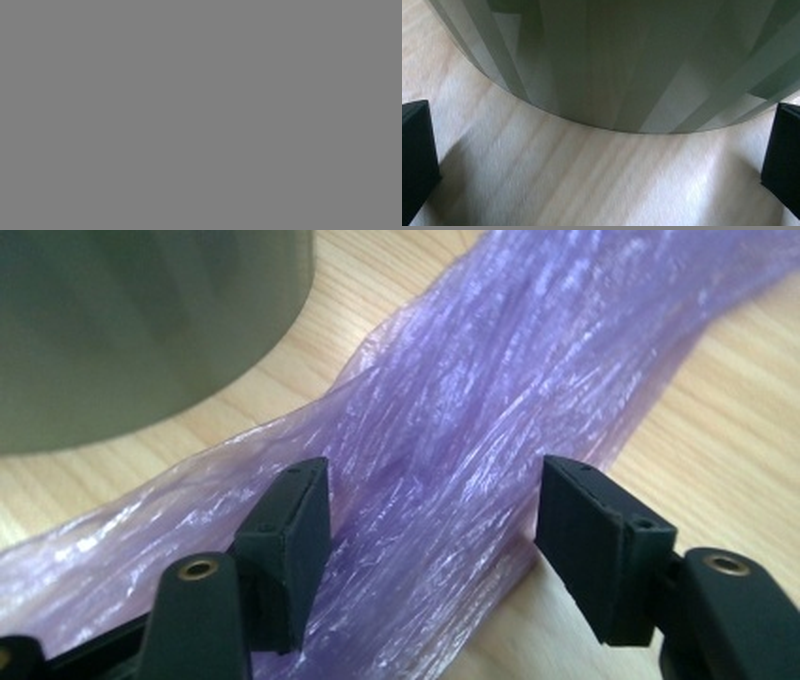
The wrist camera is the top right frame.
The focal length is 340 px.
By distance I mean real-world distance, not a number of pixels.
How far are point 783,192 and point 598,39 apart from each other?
0.191 ft

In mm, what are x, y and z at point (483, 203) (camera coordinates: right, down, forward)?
(-32, 25, 91)

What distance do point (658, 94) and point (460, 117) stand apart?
0.060 m

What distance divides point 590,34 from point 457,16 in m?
0.032

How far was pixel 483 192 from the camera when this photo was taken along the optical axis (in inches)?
3.61

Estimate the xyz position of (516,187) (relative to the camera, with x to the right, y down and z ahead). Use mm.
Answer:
(-24, 21, 93)

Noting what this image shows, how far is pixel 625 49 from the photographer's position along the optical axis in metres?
0.064

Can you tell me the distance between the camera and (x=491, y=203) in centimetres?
9.1

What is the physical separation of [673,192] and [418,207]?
6.6 centimetres

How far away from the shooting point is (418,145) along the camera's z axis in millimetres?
73

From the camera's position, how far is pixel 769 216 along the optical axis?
0.096 meters

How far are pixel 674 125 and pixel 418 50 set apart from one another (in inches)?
3.38

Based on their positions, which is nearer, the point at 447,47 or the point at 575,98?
the point at 575,98

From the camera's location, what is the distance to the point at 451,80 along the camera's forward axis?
0.104 metres

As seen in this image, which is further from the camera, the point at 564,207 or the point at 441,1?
the point at 564,207

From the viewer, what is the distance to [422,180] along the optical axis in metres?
0.075

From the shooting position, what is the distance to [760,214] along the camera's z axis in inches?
3.79

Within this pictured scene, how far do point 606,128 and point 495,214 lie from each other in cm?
3.9

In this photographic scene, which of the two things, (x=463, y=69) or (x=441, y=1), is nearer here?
(x=441, y=1)

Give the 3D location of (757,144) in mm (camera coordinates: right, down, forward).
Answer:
(46, 9, 104)

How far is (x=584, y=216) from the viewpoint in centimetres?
9.2
